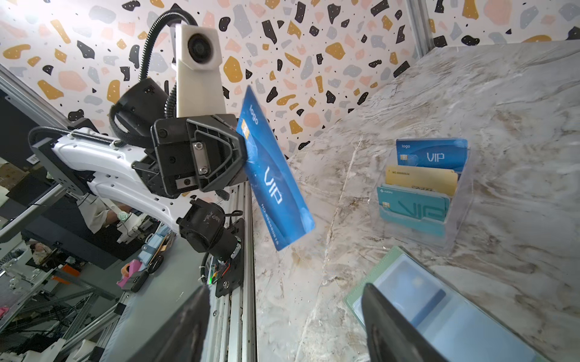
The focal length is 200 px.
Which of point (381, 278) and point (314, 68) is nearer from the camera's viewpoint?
point (381, 278)

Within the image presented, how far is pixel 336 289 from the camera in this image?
30.1 cm

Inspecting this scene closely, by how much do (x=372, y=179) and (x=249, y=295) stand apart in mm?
321

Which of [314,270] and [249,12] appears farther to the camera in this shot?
[249,12]

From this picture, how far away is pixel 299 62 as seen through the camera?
0.635m

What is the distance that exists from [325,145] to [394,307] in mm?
550

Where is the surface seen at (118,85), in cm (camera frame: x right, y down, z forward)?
(-48.8, -25.5, 59.2)

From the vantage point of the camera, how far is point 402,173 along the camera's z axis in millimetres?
302

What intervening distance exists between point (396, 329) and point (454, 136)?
1.352ft

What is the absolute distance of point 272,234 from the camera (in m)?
0.131

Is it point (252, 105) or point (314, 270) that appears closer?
point (252, 105)

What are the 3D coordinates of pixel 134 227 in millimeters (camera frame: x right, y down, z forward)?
(-859, 257, 1154)

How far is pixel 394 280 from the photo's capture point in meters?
0.257

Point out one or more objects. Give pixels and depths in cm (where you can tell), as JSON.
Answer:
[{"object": "clear tiered plastic stand", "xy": [458, 201]}, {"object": "dark blue card", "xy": [417, 298], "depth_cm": 23.2}]

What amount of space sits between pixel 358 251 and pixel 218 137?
27.1cm

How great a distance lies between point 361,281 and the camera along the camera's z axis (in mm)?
289

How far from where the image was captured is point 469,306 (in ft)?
0.672

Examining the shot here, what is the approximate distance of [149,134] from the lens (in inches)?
9.53
